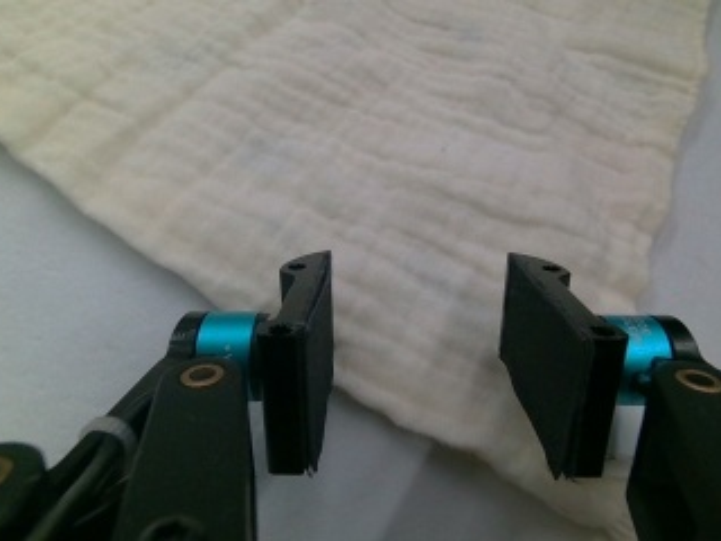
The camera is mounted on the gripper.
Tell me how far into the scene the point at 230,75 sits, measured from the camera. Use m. About 0.153m
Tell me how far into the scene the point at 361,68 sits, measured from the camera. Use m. About 0.160m
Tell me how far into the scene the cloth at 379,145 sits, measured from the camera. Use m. About 0.144m
